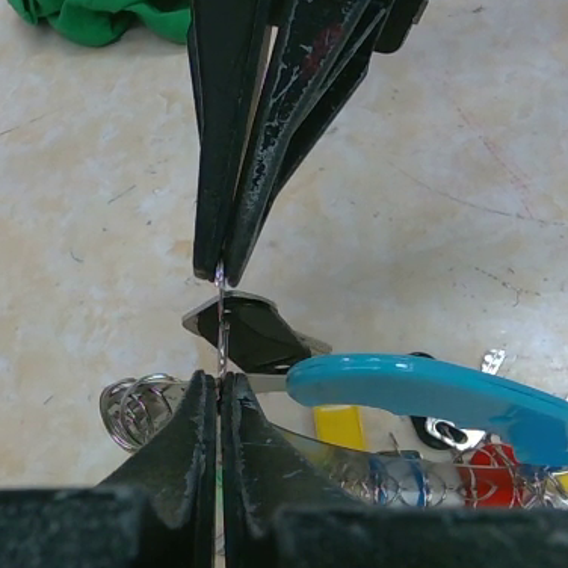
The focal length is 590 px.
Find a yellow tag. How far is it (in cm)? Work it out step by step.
Location: (337, 422)
Edges: (316, 431), (361, 427)
Apparent span = √((361 − 316)² + (431 − 427)²) = 45 px
Actual span ≈ 2.2 cm
Distance from the camera = focal length × actual span ÷ apparent span = 590 × 2.2 ÷ 45 = 28.8 cm
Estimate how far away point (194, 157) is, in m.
0.407
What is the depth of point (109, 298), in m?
0.382
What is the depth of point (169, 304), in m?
0.361
